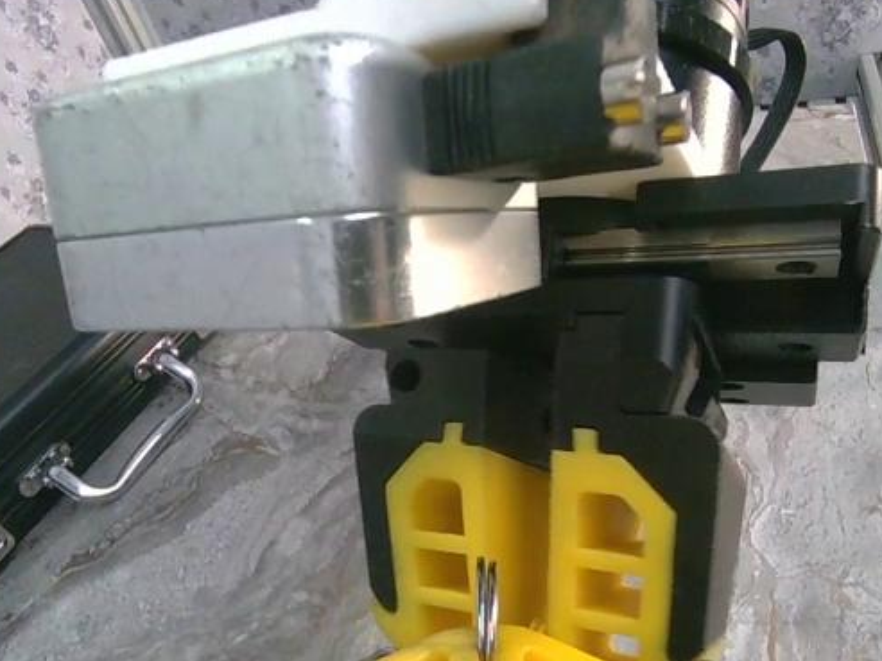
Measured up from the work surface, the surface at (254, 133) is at 24.3 cm.
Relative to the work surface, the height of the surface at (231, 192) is 23.9 cm.
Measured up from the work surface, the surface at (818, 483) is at 0.0 cm.
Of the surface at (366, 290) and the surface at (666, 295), the surface at (666, 295) is lower.
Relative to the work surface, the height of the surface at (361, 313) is 23.0 cm.
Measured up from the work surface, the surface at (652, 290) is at 19.7 cm.
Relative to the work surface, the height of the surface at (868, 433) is 0.0 cm.
